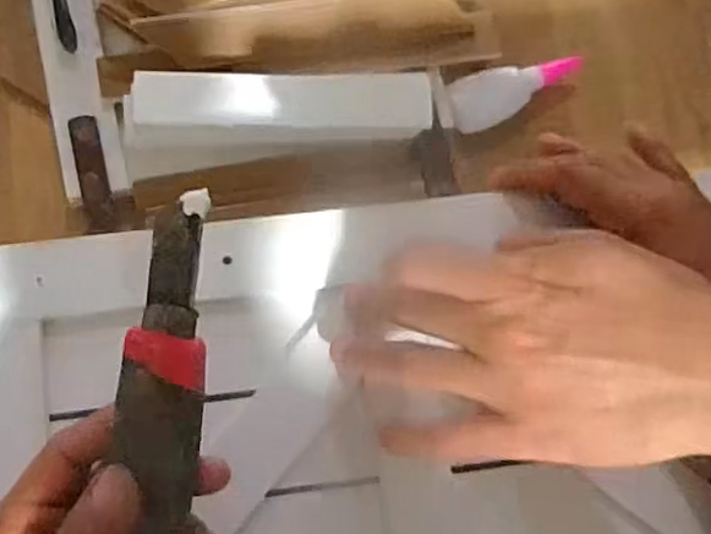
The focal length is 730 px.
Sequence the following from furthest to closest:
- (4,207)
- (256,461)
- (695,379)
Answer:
(4,207)
(256,461)
(695,379)

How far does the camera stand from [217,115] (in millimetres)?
483

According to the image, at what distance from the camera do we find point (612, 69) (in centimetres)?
59.9

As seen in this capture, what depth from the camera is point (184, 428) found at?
0.836 ft

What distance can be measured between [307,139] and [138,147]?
0.11 meters

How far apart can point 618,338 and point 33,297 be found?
0.854 feet

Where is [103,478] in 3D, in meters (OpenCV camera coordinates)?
(-0.089, 0.075, 0.244)

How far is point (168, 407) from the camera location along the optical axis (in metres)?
0.25

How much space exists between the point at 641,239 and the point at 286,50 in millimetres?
277

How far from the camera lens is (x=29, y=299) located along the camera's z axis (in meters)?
0.34

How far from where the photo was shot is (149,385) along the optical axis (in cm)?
24.7

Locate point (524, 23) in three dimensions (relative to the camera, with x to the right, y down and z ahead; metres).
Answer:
(0.126, -0.184, 0.612)

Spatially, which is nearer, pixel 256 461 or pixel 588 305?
pixel 588 305

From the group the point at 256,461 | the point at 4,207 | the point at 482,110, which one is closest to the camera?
the point at 256,461

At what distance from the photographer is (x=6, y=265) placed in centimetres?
34.2

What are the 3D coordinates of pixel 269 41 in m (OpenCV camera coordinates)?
(-0.061, -0.152, 0.517)

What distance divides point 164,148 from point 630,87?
1.154ft

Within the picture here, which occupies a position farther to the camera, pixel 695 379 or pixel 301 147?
pixel 301 147

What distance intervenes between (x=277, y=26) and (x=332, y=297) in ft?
0.77

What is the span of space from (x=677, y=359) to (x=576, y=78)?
0.36 metres

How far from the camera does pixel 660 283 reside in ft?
0.93

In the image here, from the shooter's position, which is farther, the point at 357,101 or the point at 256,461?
the point at 357,101

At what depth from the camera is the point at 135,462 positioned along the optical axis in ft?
0.81
